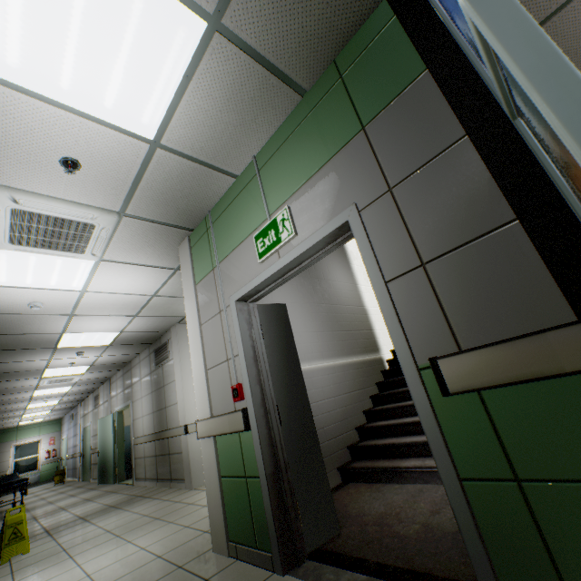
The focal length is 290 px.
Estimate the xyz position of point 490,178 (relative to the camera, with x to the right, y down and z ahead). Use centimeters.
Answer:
(92, -52, 134)

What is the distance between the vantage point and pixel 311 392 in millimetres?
4039

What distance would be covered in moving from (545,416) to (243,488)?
228 centimetres

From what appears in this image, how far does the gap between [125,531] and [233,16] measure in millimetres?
5728

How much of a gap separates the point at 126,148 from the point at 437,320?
261 cm

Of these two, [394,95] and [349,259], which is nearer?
[394,95]

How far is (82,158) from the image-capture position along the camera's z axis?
7.72ft

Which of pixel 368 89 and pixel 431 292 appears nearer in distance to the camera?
pixel 431 292

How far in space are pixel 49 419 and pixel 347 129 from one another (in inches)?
892

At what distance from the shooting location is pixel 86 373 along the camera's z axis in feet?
29.3

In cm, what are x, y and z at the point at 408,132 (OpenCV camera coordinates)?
(67, -90, 165)

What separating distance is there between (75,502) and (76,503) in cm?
24

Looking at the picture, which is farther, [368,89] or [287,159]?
[287,159]

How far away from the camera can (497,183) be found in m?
1.29

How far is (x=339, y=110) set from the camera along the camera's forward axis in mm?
2035

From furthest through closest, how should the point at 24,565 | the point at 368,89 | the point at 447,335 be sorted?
1. the point at 24,565
2. the point at 368,89
3. the point at 447,335

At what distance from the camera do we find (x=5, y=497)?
13.9 m

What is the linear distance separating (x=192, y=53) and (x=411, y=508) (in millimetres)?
3902

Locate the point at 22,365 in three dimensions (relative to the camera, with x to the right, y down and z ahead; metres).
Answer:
(-6.27, 1.75, 6.79)

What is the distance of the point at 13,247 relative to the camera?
9.95ft

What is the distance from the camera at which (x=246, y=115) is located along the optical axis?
2.34 meters

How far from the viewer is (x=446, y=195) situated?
148cm

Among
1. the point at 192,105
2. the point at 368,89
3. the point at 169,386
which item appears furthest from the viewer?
the point at 169,386
